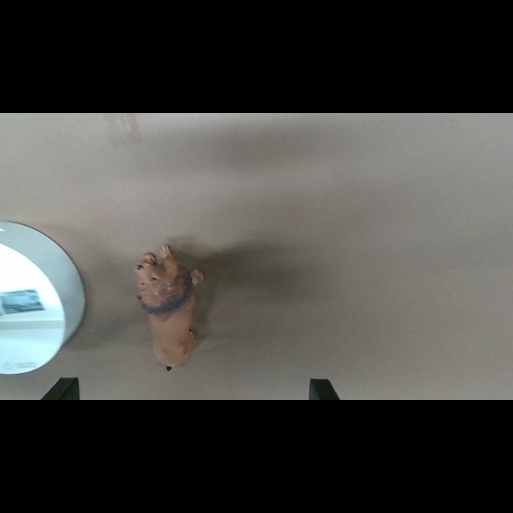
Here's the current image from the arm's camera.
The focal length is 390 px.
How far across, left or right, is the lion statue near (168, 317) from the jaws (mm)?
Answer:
left 22
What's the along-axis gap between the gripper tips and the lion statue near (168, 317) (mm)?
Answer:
80
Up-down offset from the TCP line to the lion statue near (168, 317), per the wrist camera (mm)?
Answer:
up 7
